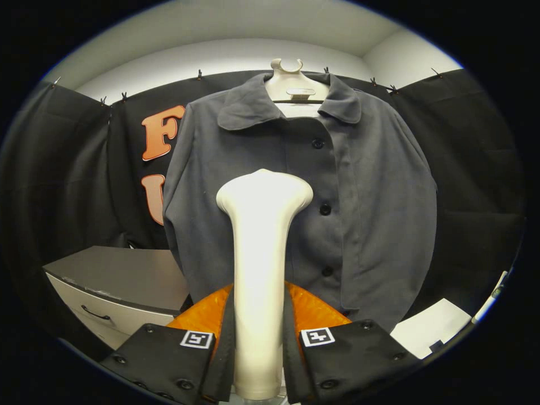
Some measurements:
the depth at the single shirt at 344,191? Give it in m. About 0.27 metres from the camera.
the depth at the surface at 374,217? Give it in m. About 0.27 metres from the camera.
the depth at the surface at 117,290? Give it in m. About 0.25 metres from the camera.
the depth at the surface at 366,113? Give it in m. About 0.29 metres from the camera.
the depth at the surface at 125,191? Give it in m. About 0.99 metres from the camera.
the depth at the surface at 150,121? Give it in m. About 0.95 metres from the camera.
